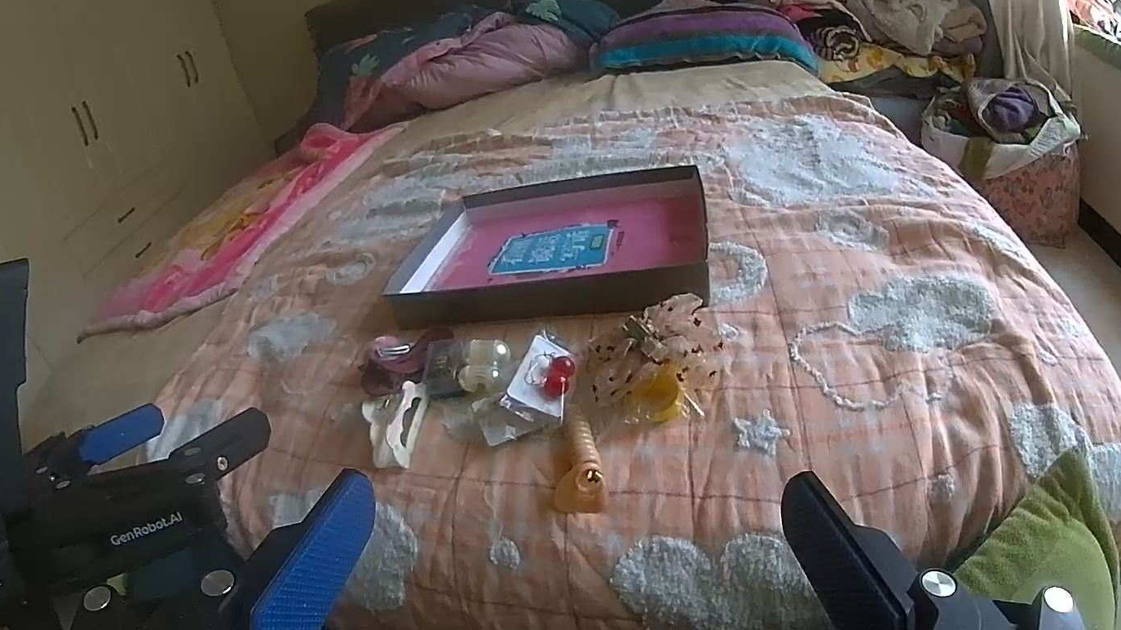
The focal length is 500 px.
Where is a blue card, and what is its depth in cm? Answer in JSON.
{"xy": [575, 245], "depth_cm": 51.1}
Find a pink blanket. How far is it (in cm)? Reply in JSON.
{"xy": [227, 257], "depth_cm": 77.5}
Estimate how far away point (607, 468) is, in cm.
30.8
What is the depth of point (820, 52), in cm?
133.7
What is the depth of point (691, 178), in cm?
55.0
